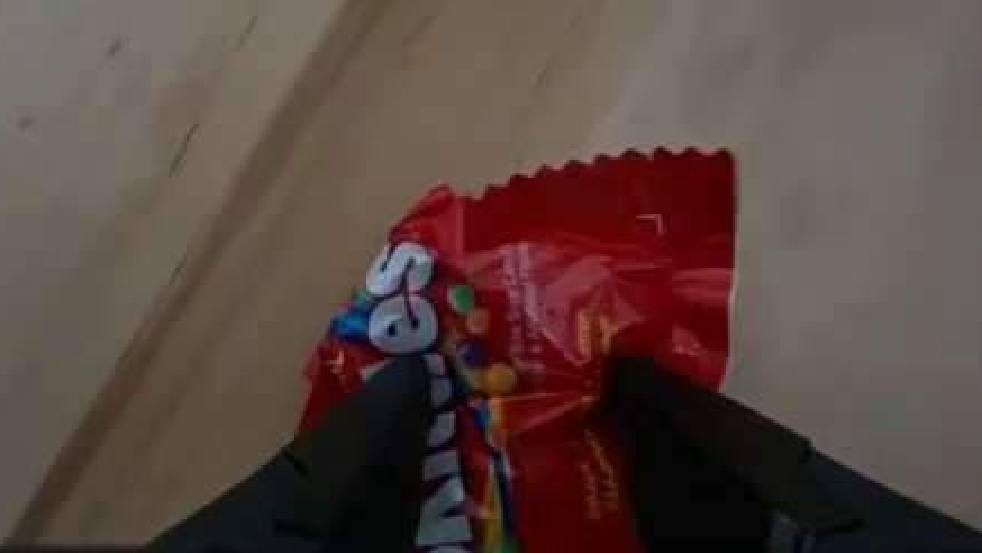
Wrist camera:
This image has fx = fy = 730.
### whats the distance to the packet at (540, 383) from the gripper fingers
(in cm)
1.1 centimeters

